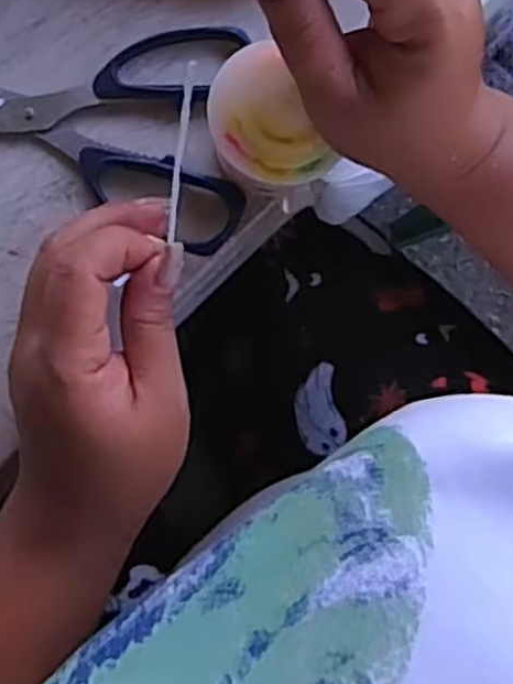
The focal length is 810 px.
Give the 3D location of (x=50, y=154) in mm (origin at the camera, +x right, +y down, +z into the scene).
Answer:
(-94, -85, 354)

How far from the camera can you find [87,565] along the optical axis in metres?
0.32

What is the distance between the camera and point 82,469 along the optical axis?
0.972 ft

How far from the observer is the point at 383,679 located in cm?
23.2

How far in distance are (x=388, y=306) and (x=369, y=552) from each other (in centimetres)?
27.4

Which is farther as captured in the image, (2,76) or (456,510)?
(2,76)

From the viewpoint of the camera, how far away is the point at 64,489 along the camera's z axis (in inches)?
11.83

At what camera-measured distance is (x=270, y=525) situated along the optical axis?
0.28 metres

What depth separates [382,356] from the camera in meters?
0.50

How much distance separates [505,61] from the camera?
39.2 centimetres

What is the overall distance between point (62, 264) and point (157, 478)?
0.09 metres

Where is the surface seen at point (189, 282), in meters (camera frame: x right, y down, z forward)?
(-0.030, -0.028, 0.360)

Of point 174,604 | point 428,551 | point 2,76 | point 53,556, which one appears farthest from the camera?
point 2,76

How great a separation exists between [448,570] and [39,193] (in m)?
0.23

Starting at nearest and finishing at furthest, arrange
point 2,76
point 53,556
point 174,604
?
point 174,604 < point 53,556 < point 2,76

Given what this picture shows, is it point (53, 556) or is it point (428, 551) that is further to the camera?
point (53, 556)

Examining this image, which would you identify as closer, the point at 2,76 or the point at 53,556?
the point at 53,556

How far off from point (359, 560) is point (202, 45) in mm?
232

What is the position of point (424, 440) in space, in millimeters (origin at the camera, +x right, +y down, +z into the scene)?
(53, 28, 271)

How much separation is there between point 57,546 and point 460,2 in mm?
234

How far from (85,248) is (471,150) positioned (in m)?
0.14

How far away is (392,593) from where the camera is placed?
244 millimetres

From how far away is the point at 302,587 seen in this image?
25.9cm
